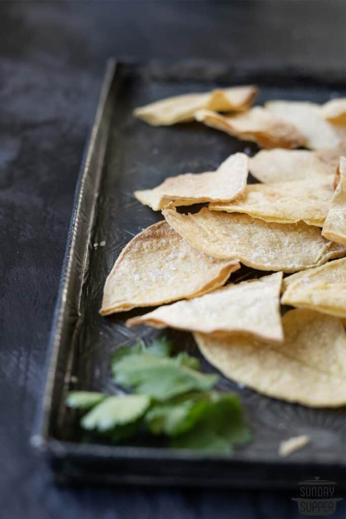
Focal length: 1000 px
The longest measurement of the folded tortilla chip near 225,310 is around 6.6 centimetres.
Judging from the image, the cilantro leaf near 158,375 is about 4.2 centimetres long.
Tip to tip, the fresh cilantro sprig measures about 7.0 centimetres.
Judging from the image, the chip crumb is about 1.4 centimetres long.
